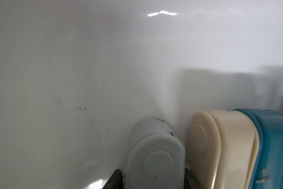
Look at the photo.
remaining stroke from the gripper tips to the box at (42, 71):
1.0 centimeters
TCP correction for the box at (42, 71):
left by 5.9 centimeters, then up by 6.9 centimeters
